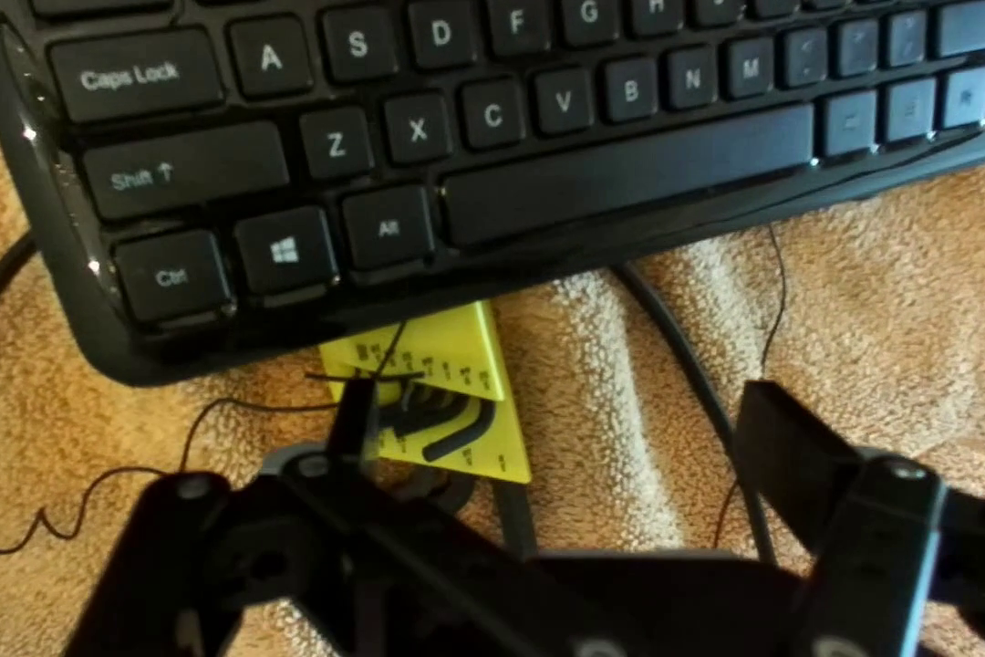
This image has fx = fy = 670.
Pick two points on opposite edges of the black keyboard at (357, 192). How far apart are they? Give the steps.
Physical span: about 23.0 cm
Opposite edges: (18, 192), (876, 192)
Span in the image = 876 - 18 = 858 px
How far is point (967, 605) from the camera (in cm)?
11.4
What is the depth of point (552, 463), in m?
0.211
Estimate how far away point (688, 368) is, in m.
0.219
